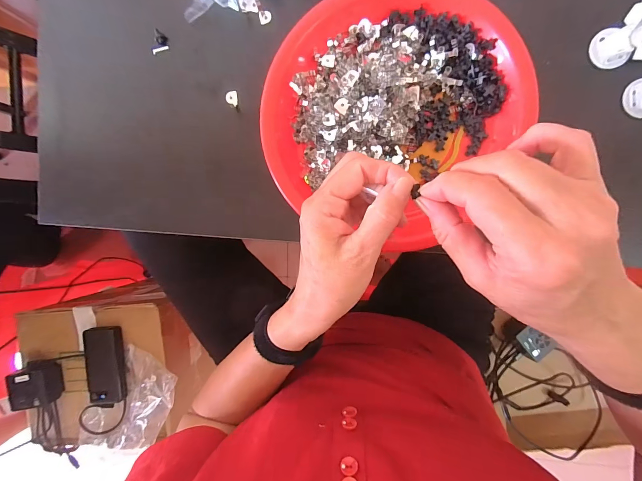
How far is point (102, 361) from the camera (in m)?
0.601
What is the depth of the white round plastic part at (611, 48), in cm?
25.8
